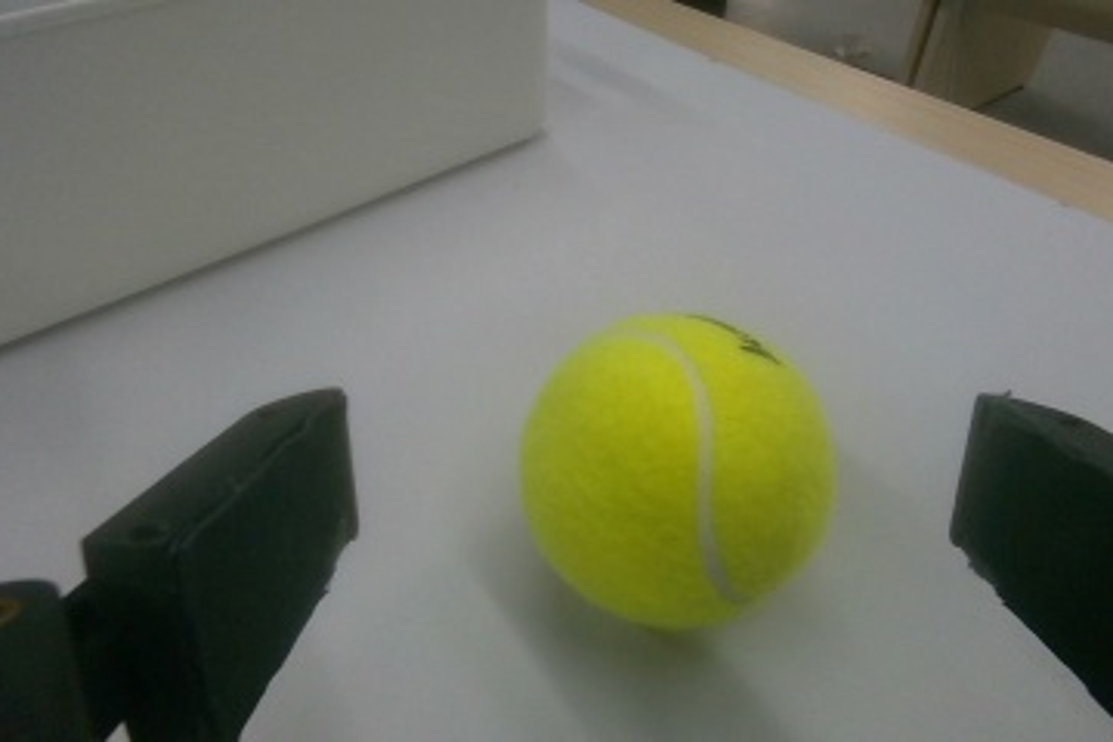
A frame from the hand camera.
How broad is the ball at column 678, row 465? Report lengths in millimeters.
Approx. 61 mm.
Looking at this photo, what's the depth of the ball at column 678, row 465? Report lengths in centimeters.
Approx. 11.7 cm.
